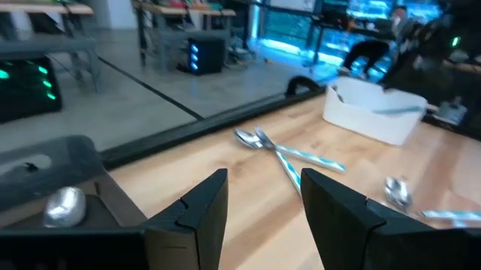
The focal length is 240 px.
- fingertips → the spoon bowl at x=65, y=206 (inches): 10.4
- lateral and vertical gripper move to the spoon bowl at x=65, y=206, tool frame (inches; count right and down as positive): (-8.1, 4.2)
